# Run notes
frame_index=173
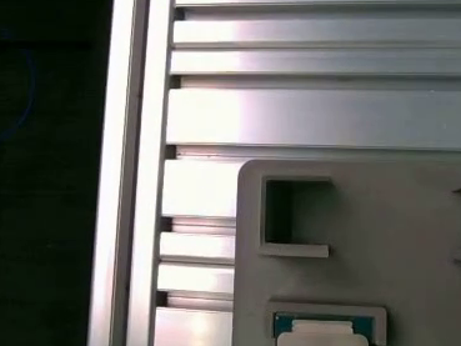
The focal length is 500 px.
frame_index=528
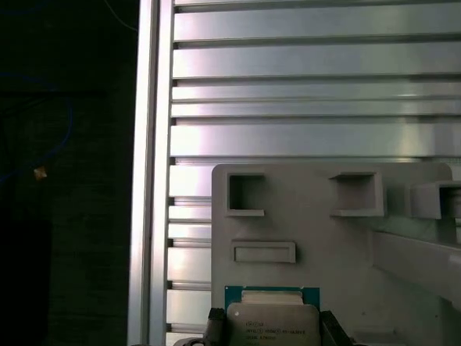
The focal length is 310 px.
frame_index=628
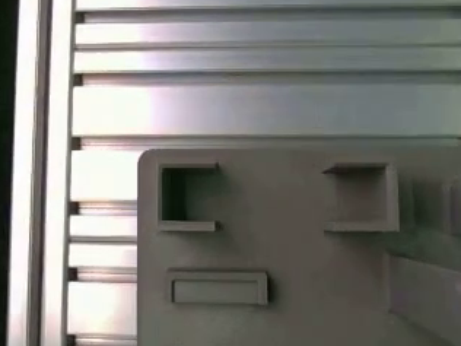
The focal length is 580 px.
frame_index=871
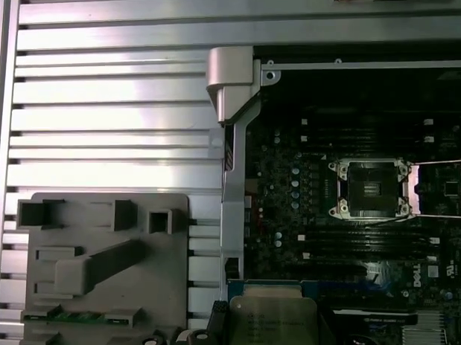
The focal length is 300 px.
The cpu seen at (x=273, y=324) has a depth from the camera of 13.8 centimeters.
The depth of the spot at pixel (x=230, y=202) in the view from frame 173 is 26.5 centimeters.
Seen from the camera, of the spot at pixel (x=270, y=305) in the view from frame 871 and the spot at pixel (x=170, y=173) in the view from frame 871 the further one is the spot at pixel (x=170, y=173) in the view from frame 871.
